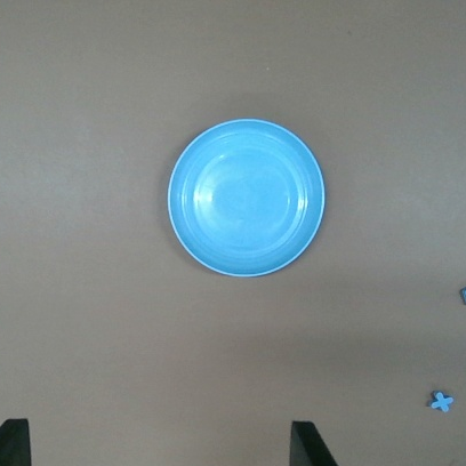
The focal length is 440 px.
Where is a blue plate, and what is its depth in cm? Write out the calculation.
Location: (246, 187)
Endpoints: (190, 253), (302, 142)
Size in the image = √((302 − 190)² + (253 − 142)²) = 158 px
Real size ≈ 19.8 cm
Distance = focal length × real size / size in the image = 440 × 19.8 / 158 = 55.1 cm
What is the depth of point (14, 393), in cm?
63.7
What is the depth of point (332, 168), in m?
0.58
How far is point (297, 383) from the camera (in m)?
0.61
